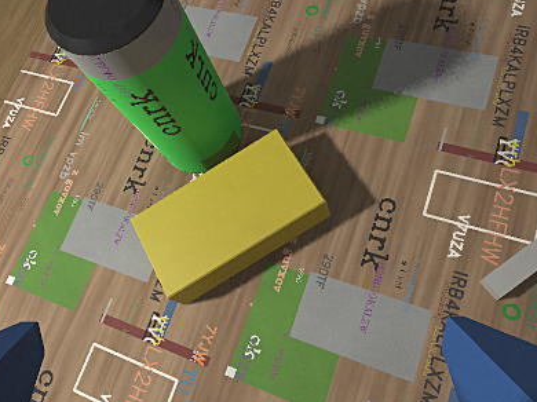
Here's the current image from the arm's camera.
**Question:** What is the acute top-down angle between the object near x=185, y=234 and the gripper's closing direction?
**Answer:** 28°

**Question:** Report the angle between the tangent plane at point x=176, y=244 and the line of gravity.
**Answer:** 90°

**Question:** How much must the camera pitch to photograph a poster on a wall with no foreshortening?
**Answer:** 68°

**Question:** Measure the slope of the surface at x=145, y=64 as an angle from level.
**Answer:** 90°

